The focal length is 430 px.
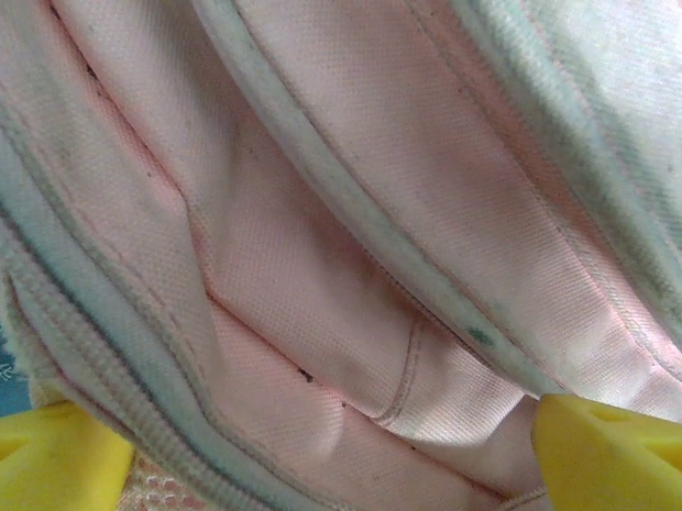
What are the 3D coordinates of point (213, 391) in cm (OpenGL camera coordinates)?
(-2.5, -2.7, -8.4)

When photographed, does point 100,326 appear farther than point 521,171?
No

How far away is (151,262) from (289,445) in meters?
0.05

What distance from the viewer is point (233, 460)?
8.3 centimetres

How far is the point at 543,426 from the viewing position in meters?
0.09

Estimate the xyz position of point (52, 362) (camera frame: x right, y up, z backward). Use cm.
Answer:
(-5.0, -1.8, -7.2)

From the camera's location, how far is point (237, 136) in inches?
3.51

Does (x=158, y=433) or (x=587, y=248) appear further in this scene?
(x=587, y=248)

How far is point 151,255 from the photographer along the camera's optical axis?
7.6 cm

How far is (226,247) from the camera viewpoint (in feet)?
0.29

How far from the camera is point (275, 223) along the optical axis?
0.09 m

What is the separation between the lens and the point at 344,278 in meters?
0.10

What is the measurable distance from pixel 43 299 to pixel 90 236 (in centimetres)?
1.3

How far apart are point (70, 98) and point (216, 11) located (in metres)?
0.03

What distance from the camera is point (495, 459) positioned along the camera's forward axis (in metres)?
0.11

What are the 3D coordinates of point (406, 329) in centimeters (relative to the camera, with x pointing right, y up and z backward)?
(1.6, -1.8, -10.5)

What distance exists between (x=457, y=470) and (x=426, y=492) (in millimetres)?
10

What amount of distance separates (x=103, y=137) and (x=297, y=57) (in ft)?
0.12

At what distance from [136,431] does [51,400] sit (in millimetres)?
20

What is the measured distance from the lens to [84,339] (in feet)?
0.23
